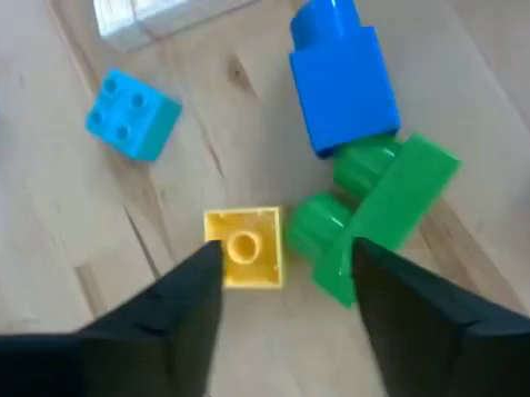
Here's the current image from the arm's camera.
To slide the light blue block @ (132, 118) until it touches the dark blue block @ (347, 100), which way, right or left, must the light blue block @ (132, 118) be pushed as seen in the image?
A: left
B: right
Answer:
B
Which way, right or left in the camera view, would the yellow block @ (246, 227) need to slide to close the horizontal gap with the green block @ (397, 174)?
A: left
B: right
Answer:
B
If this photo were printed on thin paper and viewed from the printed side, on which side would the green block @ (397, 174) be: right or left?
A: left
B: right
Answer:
B
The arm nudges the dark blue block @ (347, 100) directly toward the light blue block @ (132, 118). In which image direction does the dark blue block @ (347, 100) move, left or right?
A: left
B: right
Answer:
A
